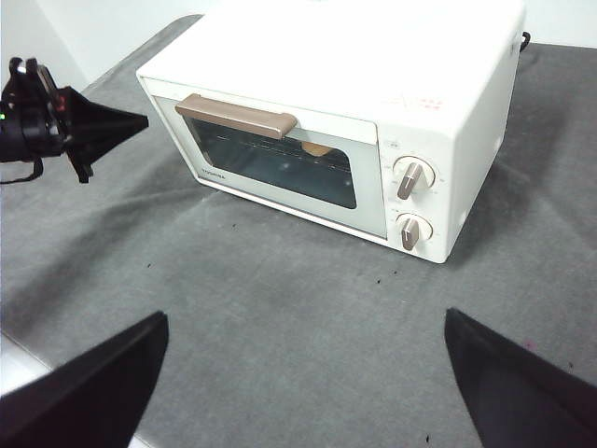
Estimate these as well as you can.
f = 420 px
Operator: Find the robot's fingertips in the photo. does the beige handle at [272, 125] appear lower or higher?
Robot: higher
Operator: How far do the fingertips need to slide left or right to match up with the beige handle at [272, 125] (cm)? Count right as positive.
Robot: -3.1
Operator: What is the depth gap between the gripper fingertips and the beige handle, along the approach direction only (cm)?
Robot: 28.5
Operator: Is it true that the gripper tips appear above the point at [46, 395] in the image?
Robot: yes
